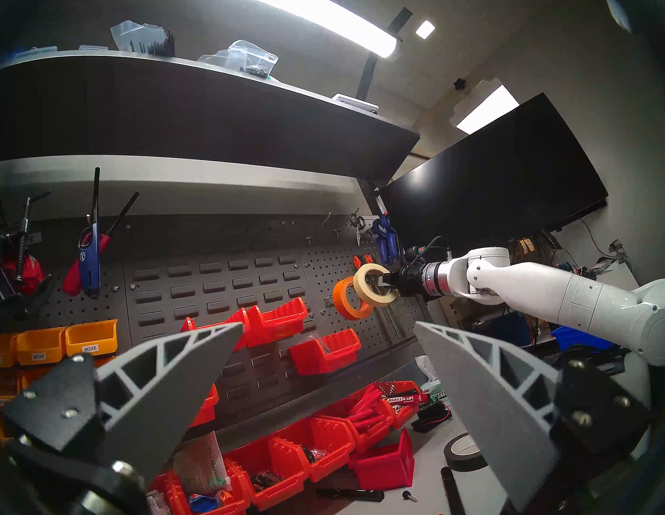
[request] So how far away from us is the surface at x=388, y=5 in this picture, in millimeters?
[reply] 1517
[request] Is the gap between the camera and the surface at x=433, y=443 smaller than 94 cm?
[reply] Yes
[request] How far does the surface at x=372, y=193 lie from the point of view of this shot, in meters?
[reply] 1.168
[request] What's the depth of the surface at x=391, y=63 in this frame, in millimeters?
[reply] 2008
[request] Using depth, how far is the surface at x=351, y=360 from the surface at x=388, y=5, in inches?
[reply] 87.3
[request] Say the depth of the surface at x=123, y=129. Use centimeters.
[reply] 53.9
